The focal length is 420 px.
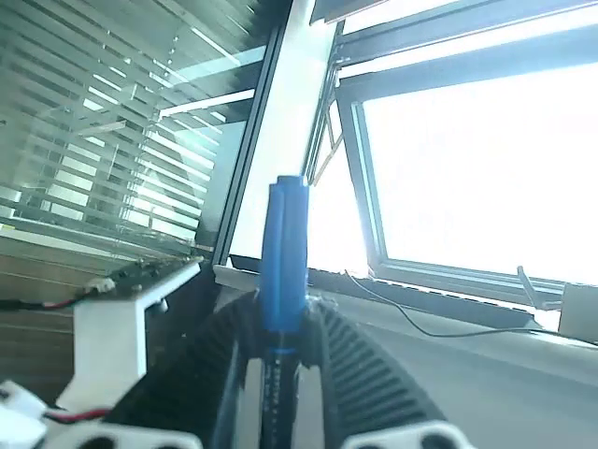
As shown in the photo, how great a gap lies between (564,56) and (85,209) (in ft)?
2.45

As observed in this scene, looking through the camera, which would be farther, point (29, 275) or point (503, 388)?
point (29, 275)

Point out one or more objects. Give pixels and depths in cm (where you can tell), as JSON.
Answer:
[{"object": "bright window", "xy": [486, 159]}, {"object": "sill", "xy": [486, 344], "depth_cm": 42.7}, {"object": "thin dark cable", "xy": [454, 335]}, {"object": "small white box", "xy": [581, 313], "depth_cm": 41.2}]

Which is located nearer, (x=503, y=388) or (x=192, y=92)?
(x=503, y=388)

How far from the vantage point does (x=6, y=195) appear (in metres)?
0.57

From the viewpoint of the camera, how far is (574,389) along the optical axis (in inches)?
15.01

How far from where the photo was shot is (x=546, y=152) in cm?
69.6

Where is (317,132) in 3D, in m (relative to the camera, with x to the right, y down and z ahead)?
(0.015, -0.198, 0.902)

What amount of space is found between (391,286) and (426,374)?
105 mm

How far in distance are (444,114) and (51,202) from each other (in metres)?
0.66

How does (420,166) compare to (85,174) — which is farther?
(420,166)

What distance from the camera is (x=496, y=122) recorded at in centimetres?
72.5

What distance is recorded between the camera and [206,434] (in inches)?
3.03

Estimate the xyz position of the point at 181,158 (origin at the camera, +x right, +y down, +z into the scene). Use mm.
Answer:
(-230, -119, 755)

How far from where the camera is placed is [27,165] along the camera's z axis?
589 mm

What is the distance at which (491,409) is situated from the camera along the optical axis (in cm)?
42.6

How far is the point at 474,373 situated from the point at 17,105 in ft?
2.18

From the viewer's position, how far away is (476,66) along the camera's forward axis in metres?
0.70
